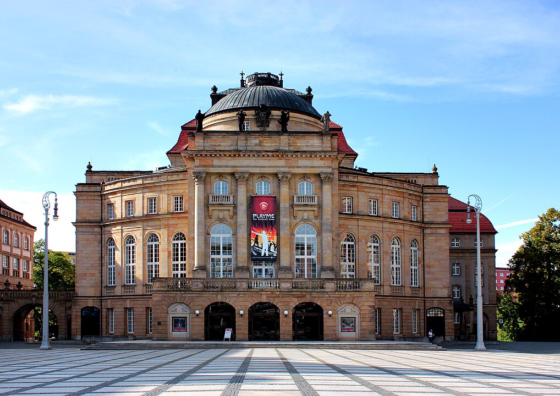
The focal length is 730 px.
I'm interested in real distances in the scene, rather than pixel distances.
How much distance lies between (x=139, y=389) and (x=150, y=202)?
55.4 meters

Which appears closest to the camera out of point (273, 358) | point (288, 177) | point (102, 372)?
point (102, 372)

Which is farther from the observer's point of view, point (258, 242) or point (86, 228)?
point (86, 228)

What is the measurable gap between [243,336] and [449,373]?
117ft

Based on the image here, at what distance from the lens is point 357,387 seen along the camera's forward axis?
22.0 m

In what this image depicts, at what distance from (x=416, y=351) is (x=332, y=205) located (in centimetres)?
1826

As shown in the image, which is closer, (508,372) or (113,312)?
(508,372)

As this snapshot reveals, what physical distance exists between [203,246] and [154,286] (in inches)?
239

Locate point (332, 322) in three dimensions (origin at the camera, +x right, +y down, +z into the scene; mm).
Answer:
(4502, 10629, 62969)

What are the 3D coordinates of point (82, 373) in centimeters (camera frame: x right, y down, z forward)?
(-765, 678, 2844)

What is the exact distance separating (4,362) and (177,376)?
16.1 metres

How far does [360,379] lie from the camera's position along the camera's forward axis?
82.3ft

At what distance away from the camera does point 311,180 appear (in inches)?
2707

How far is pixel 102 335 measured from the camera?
251ft

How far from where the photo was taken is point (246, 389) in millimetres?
21531

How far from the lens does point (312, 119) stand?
79.1 m

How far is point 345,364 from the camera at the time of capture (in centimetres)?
3406

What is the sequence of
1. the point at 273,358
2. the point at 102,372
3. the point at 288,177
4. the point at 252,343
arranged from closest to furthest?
the point at 102,372
the point at 273,358
the point at 252,343
the point at 288,177

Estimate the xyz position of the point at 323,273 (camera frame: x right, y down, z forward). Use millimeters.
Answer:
(3946, 6825, 66312)

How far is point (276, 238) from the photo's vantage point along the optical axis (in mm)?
67250

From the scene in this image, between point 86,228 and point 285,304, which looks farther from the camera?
point 86,228

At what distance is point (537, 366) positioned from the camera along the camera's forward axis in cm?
3525

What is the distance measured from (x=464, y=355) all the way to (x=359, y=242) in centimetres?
2684
